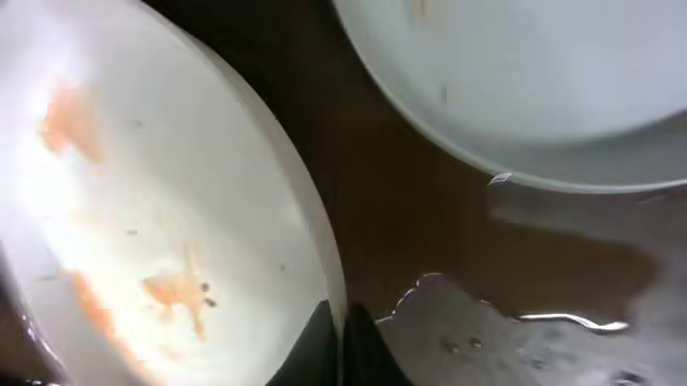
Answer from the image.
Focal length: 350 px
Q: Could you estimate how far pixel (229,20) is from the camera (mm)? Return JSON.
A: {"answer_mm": 142}
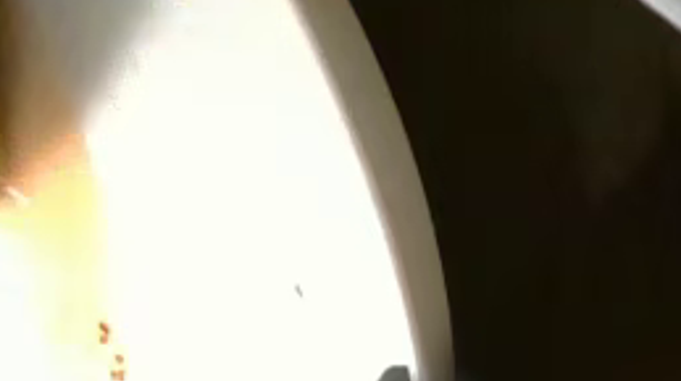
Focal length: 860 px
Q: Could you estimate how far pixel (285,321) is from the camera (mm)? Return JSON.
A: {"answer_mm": 114}
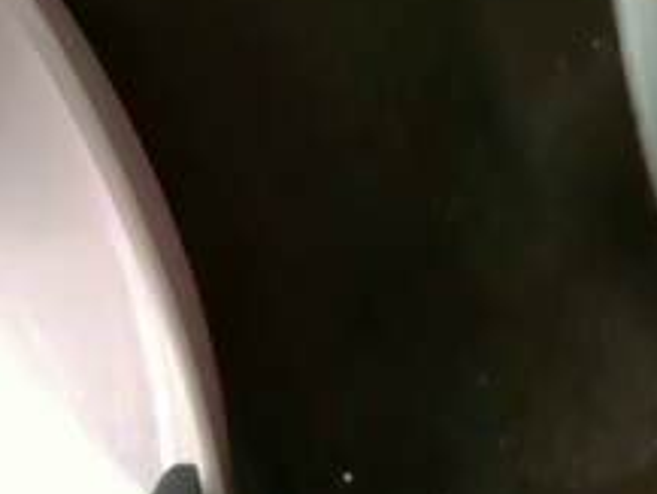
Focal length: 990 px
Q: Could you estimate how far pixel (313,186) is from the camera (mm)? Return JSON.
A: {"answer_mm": 94}
